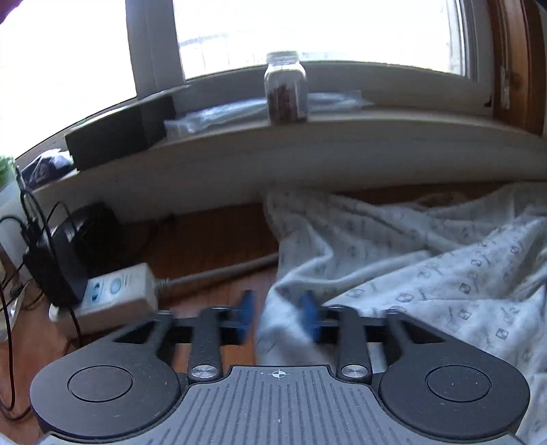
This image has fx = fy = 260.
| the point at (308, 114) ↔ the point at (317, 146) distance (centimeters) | 4.2 |
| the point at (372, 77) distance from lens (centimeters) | 35.2 |
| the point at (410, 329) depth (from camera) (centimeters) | 8.1 |
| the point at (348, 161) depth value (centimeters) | 32.6 |
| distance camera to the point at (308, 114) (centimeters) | 28.9 |
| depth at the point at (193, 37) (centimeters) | 30.6 |
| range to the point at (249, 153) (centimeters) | 30.0 |
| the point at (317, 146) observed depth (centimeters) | 30.5 |
